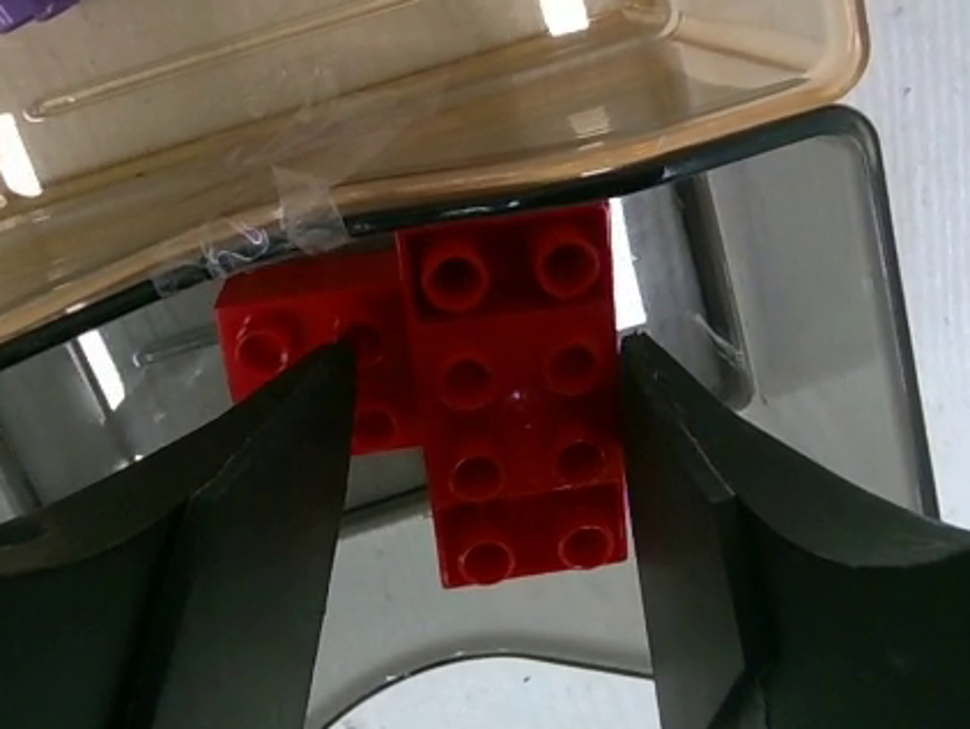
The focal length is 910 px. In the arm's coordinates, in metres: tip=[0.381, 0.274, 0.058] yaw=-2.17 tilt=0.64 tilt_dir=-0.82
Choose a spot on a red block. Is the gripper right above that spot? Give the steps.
Red block: at (290, 309)
Going straight down, the gripper lands at: (485, 358)
Offset right in the image: about -0.029 m
Offset up in the image: about 0.013 m
Image right, in the arm's axes = (cos(yaw), sin(yaw)) = (cos(-2.17), sin(-2.17)) = (-0.564, -0.826)
Image up, in the arm's axes = (-sin(yaw), cos(yaw)) = (0.826, -0.564)
Move = offset right * image right + offset up * image up = -0.029 * (-0.564, -0.826) + 0.013 * (0.826, -0.564) = (0.027, 0.017) m
Target = tip + move = (0.381, 0.274) + (0.027, 0.017) = (0.408, 0.291) m
Distance to move = sqrt(0.027^2 + 0.017^2) = 0.032 m
Lined up (within 0.02 m)? 0.032 >= 0.02, so no
